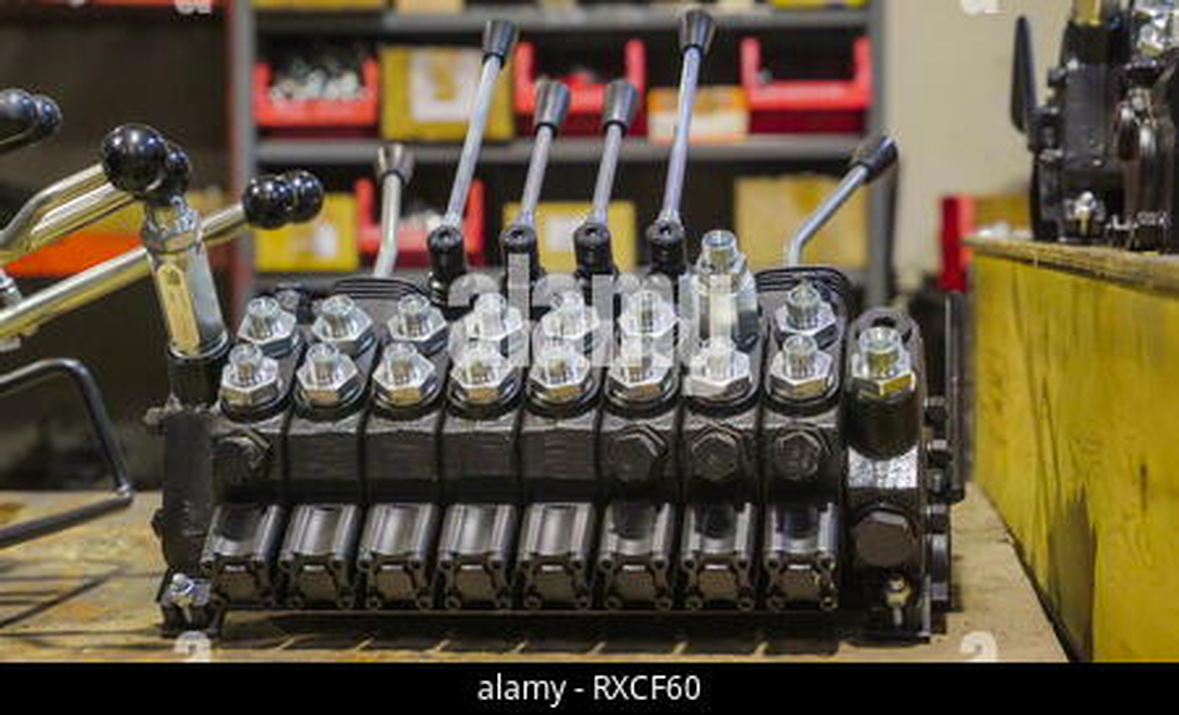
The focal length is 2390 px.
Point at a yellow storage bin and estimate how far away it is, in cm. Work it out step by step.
Position in the image: (569, 221)
Endpoints: (504, 223), (635, 239)
Apparent span = √((635 - 504)² + (239 - 223)²) = 132 px
Actual span ≈ 17.5 cm
Depth = focal length · actual span / apparent span = 2390 · 17.5 / 132 = 316.9 cm
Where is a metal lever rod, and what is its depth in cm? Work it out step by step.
Position in the image: (391, 202)
Endpoints: (383, 276), (396, 145)
Apparent span = √((396 - 383)² + (276 - 145)²) = 132 px
Actual span ≈ 9.5 cm
Depth = focal length · actual span / apparent span = 2390 · 9.5 / 132 = 172.0 cm
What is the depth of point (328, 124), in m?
3.369
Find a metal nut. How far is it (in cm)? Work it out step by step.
Position in the image: (881, 365)
Endpoints: (873, 328), (889, 396)
Apparent span = √((889 - 873)² + (396 - 328)²) = 70 px
Actual span ≈ 4.0 cm
Depth = focal length · actual span / apparent span = 2390 · 4.0 / 70 = 136.6 cm
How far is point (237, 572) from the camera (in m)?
1.413
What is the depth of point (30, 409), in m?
3.321
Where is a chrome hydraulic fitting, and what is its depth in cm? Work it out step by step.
Position in the image: (724, 292)
Endpoints: (716, 231), (740, 347)
Apparent span = √((740 - 716)² + (347 - 231)²) = 118 px
Actual span ≈ 7.1 cm
Depth = focal length · actual span / apparent span = 2390 · 7.1 / 118 = 143.8 cm
